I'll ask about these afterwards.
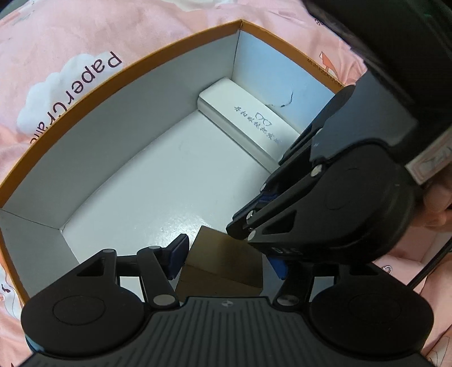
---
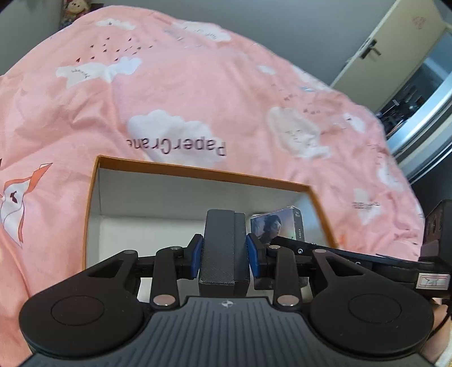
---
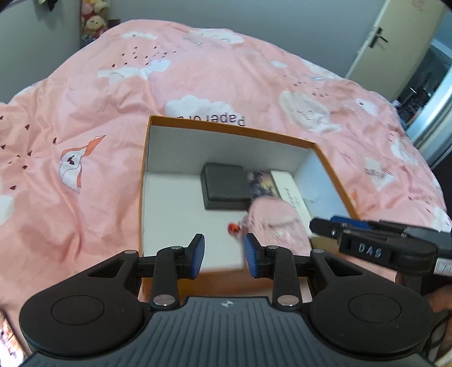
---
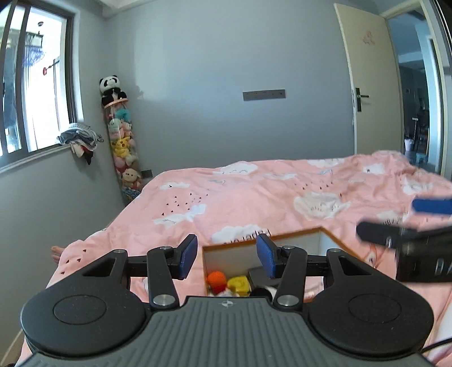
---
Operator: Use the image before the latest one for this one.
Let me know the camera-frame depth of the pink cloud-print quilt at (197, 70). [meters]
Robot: 0.442 m
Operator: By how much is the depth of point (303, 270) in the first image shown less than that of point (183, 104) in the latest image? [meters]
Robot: 1.907 m
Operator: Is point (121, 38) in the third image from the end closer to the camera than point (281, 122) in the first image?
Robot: No
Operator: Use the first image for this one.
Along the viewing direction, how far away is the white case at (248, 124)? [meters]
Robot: 0.228 m
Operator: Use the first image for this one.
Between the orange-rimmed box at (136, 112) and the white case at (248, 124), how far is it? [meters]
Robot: 0.121 m
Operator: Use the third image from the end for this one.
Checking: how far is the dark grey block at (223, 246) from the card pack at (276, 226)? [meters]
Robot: 0.120 m
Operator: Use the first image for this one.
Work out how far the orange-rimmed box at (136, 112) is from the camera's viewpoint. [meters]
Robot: 0.179 m
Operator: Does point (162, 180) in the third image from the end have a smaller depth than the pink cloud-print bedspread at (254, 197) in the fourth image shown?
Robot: Yes
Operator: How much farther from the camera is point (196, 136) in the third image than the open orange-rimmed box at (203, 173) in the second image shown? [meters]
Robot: 0.079 m
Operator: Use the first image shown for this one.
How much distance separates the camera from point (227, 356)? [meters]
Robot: 0.039 m
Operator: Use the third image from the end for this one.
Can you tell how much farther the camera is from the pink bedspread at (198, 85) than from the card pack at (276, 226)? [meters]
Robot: 0.125 m
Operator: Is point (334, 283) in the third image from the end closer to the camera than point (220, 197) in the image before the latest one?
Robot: Yes
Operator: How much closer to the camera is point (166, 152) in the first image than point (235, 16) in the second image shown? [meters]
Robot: 1.038 m
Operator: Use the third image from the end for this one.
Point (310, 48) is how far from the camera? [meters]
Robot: 1.481 m
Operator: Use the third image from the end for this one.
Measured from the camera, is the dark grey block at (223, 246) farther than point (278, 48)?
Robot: No
